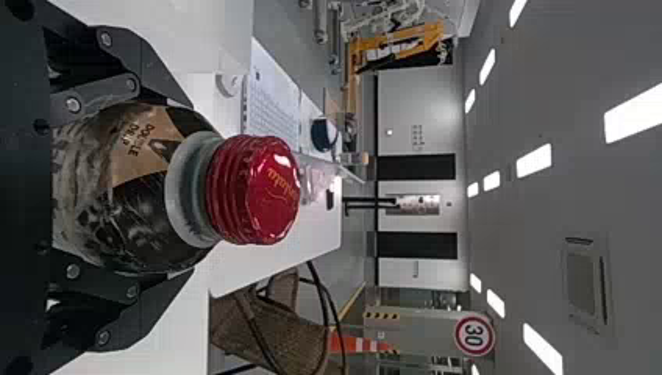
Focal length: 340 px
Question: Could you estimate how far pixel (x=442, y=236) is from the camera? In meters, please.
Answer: 7.89 meters

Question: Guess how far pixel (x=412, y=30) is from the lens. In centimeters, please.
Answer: 479 centimeters

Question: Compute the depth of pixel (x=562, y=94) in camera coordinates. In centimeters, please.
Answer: 351 centimeters

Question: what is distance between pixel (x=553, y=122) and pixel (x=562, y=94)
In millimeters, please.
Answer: 325 millimeters

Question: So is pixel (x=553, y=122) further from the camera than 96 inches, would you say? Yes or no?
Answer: Yes

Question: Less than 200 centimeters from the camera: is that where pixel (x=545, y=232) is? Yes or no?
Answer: No

